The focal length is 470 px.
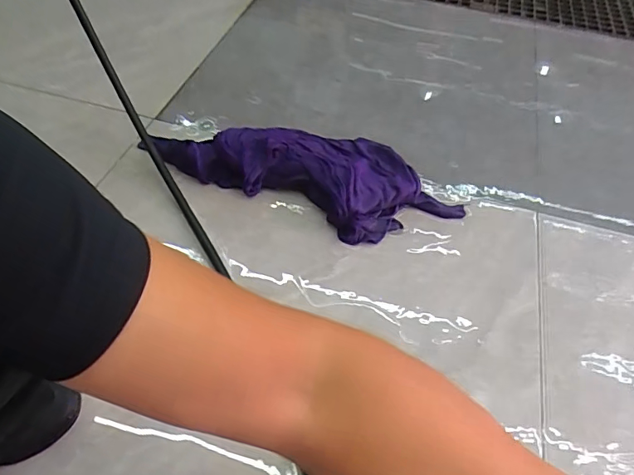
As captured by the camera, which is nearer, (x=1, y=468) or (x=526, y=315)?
(x=1, y=468)

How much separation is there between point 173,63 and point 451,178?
0.823 metres

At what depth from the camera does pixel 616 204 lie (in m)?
1.070

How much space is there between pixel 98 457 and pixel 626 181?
3.764ft

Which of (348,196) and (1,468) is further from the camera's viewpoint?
(348,196)

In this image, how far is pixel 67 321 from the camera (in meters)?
0.211

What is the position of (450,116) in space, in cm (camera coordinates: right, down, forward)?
(32.3, -29.3, 114.9)

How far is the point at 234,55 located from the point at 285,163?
51.0 centimetres

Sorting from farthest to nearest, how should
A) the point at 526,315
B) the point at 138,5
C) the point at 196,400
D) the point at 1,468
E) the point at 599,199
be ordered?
1. the point at 138,5
2. the point at 599,199
3. the point at 526,315
4. the point at 1,468
5. the point at 196,400

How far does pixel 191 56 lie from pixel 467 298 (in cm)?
105.7

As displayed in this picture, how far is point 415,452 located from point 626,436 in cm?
52.4

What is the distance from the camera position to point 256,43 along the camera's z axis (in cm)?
127.2

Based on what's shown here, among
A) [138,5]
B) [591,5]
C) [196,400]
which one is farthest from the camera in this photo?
[591,5]

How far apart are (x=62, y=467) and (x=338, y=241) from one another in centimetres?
50.9

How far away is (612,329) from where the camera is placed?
2.436 ft

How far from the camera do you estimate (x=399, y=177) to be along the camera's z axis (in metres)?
0.912

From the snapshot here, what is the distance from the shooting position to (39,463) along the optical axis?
22.61 inches

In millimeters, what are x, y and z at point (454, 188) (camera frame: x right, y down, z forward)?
(329, -116, 1135)

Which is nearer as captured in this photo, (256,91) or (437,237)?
(437,237)

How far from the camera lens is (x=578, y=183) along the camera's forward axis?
108.8 centimetres

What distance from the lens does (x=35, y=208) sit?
202 millimetres

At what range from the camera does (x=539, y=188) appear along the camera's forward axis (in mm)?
1105

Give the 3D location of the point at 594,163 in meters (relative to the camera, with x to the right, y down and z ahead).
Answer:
(0.648, -0.173, 1.105)
